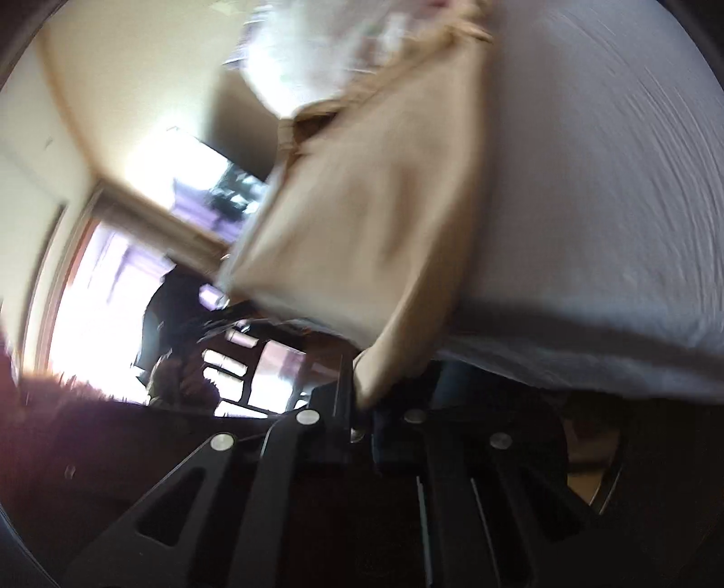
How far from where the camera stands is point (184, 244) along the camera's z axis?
2.428 metres

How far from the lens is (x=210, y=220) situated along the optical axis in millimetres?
2467

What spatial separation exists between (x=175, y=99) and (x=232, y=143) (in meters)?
0.362

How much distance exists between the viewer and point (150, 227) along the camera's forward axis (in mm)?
2352

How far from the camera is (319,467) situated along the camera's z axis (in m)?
0.068

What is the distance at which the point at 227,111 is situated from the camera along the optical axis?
78.6 cm

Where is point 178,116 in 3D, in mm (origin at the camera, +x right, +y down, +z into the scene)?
(-742, -737, 786)

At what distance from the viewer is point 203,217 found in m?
2.457

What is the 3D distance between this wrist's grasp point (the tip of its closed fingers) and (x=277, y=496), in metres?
0.083

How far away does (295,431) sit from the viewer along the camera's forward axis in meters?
0.073

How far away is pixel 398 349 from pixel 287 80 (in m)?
0.630

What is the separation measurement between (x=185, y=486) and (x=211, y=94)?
1145 millimetres

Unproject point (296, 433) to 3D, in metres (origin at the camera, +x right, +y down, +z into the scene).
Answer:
(-0.018, 0.040, 0.072)

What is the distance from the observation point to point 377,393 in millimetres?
93

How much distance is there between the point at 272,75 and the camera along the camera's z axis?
46.8 centimetres

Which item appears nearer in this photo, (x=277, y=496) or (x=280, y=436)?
(x=277, y=496)

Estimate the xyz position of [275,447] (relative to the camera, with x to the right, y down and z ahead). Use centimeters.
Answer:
(-2.3, 4.2, 6.6)

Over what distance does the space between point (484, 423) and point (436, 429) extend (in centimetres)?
1.5

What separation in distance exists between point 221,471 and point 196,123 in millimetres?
1213

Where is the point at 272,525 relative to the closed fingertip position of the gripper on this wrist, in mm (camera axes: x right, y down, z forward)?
(-19, 12, -88)

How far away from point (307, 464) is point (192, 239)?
2.927 m
